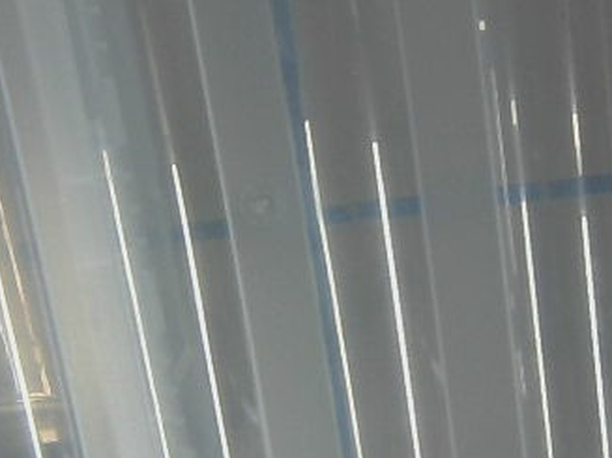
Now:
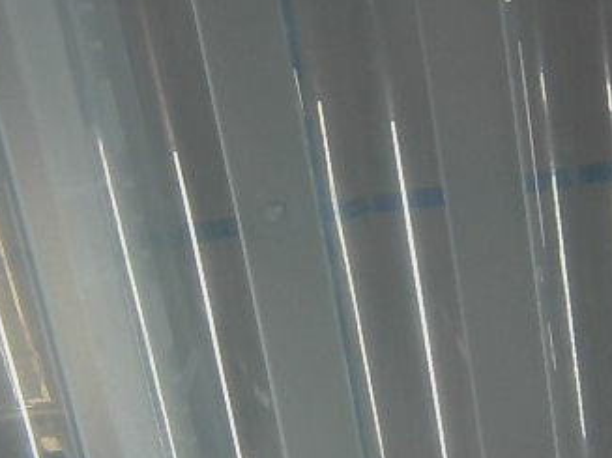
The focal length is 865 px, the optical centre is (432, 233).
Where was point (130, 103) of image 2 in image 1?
[130, 109]
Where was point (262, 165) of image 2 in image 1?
[252, 169]
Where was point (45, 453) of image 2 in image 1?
[45, 443]
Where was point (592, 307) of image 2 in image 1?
[560, 308]
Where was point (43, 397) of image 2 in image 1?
[44, 389]
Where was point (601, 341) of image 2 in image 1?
[569, 341]
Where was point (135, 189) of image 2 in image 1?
[133, 189]
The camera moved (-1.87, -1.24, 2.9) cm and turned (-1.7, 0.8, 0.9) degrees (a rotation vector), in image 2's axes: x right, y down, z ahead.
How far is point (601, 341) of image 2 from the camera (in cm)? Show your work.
Same point in image 1: (569, 341)
Lens distortion: small
With the camera's turn undone = (569, 341) rotated by (1.7, -0.8, -0.9) degrees = (558, 313)
Parallax in x = 558 - 601 = -43 px
Pixels from centre = 558 - 432 = 126 px
Depth = (focal length × move right - pixels from centre × move ahead) / parallax = (865 × (-1.87) - 126 × 2.9) / (-43) = (-1617.55 - 365.4) / (-43) = -1982.95 / (-43) = 46.1 cm
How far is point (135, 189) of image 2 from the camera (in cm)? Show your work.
Same point in image 1: (133, 189)
Lens distortion: small
With the camera's turn undone = (133, 189) rotated by (1.7, -0.8, -0.9) degrees = (118, 168)
Parallax in y = 168 - 189 = -21 px
Pixels from centre = 168 - 233 = -65 px
Depth = (focal length × move down - pixels from centre × move ahead) / parallax = (865 × (-1.24) - (-65) × 2.9) / (-21) = (-1072.6 - (-188.5)) / (-21) = -884.1 / (-21) = 42.1 cm
